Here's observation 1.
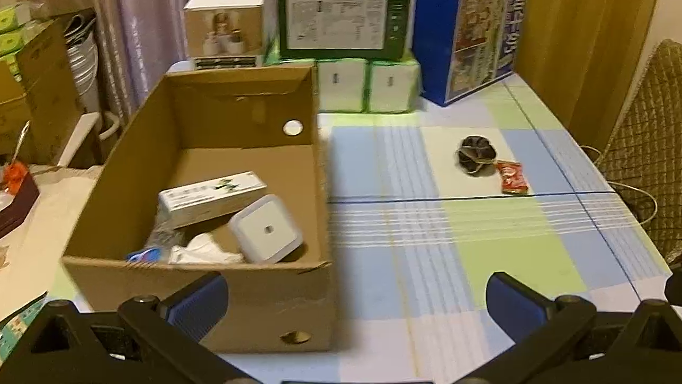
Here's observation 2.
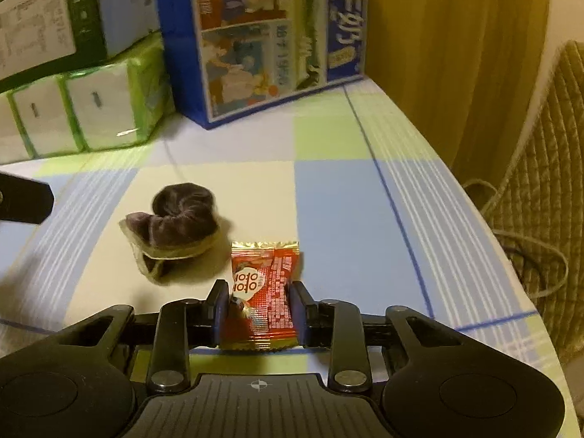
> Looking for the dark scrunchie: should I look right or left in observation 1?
Right.
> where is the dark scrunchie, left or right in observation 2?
Left.
